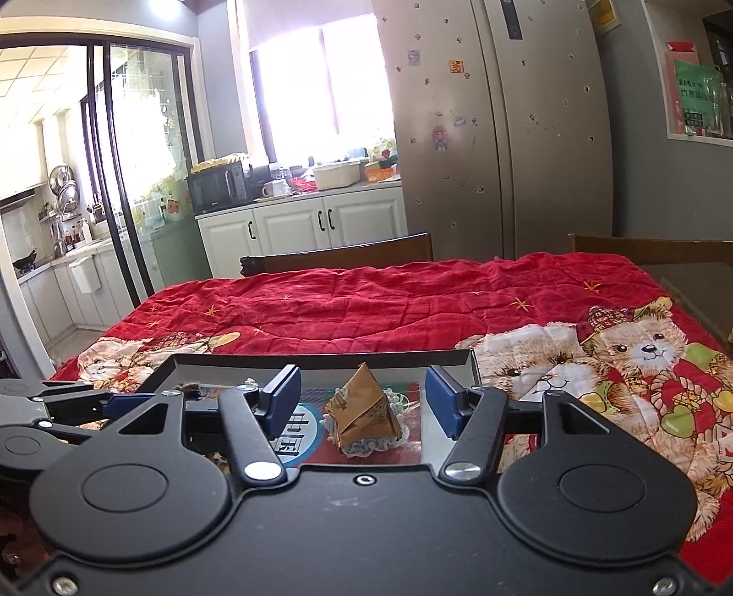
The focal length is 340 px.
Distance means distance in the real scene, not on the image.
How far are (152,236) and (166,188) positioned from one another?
342 mm

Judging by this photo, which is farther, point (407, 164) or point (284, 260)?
point (407, 164)

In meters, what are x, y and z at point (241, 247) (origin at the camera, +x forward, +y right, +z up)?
(2.020, -0.765, 0.256)

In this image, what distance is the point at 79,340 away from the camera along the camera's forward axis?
7.918 ft

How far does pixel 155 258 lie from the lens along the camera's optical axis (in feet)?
6.104

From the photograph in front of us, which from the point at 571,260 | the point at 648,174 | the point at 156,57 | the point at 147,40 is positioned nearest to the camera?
the point at 571,260

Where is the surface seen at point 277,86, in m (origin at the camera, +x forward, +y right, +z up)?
(2.044, -0.615, 1.423)

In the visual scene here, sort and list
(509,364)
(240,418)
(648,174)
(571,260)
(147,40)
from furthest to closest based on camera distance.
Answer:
1. (147,40)
2. (648,174)
3. (571,260)
4. (509,364)
5. (240,418)

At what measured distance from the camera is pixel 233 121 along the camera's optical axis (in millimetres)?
2084

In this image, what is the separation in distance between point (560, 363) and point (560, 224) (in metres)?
1.158

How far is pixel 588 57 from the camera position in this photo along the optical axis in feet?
2.990

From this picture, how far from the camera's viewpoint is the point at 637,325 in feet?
0.980

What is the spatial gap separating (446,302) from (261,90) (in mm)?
2327

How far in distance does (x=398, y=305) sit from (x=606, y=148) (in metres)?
1.264

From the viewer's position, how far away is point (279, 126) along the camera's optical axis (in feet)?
7.097

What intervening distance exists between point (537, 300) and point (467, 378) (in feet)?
0.644

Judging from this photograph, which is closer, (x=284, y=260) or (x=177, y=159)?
(x=284, y=260)

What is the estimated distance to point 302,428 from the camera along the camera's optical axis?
0.265m

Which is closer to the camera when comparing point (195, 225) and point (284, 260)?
point (284, 260)

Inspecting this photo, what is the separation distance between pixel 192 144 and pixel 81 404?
2476mm

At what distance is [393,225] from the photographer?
5.766 ft

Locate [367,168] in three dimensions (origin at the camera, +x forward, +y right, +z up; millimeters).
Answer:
(1834, 13, 674)

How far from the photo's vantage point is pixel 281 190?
194.0 cm
